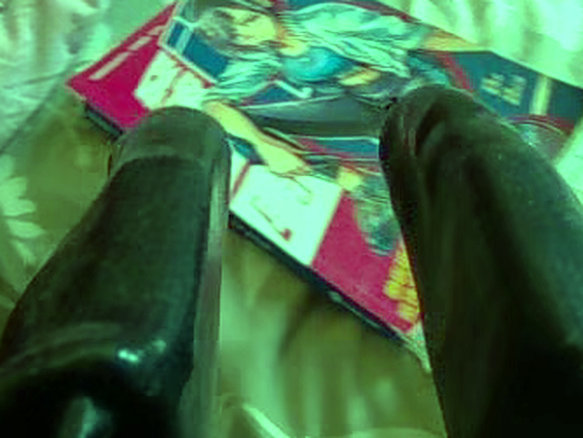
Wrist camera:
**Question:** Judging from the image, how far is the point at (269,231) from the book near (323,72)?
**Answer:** 9.3 centimetres

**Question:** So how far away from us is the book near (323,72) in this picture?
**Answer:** 34.0 centimetres

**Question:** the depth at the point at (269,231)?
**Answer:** 29.3 centimetres

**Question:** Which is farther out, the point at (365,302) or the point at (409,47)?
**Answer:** The point at (409,47)

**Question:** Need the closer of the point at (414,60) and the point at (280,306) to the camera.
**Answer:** The point at (280,306)

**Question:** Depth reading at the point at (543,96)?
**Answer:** 32.0 centimetres

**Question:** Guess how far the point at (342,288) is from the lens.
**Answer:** 27.9 centimetres

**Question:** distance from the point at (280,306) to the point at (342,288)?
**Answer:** 2.9 centimetres

